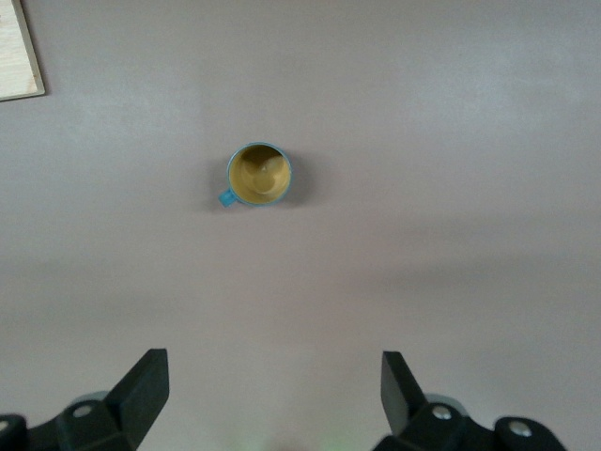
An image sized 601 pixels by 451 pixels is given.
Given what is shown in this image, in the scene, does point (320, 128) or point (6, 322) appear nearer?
point (320, 128)

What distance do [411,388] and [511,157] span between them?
0.547m

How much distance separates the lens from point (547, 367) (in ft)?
2.093

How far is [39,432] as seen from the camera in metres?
0.104

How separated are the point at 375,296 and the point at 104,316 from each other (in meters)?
0.447

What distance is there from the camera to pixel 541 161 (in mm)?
558

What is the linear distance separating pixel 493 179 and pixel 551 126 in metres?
0.115

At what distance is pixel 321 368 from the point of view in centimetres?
62.7

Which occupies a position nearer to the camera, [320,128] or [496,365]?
[320,128]

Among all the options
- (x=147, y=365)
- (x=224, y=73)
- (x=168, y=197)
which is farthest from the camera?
(x=168, y=197)

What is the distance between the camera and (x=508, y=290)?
0.603m

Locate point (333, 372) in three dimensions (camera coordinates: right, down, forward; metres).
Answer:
(0.054, 0.253, 0.629)

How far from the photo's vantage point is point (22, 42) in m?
0.497

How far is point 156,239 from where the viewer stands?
0.569 m

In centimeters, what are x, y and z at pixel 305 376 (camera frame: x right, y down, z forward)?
(0.5, 25.9, 62.9)

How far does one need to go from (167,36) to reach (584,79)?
1.998ft

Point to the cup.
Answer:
[257, 176]

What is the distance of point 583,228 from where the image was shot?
0.583 m
